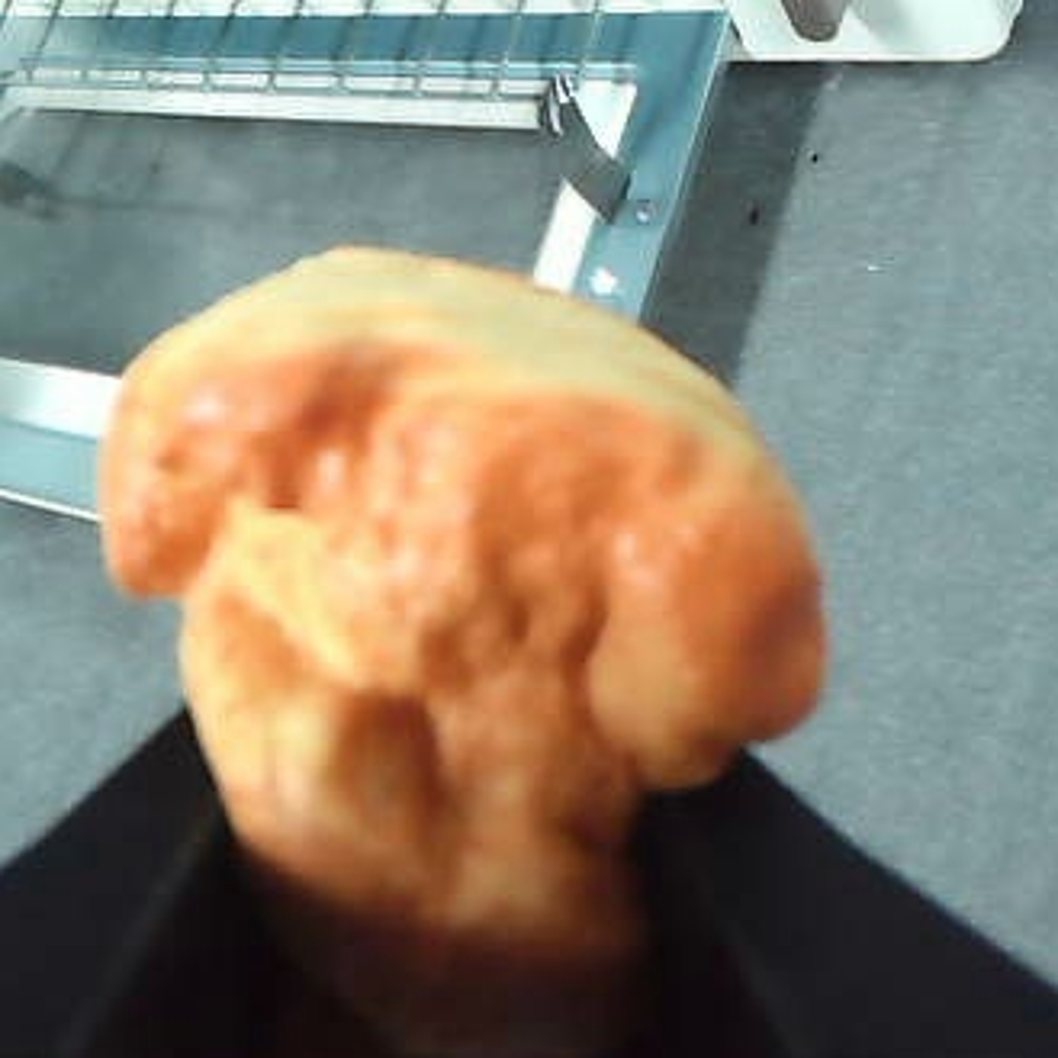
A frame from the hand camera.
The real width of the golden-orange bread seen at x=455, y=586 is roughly 4 centimeters.
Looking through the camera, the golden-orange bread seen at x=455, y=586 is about 8 centimeters away.
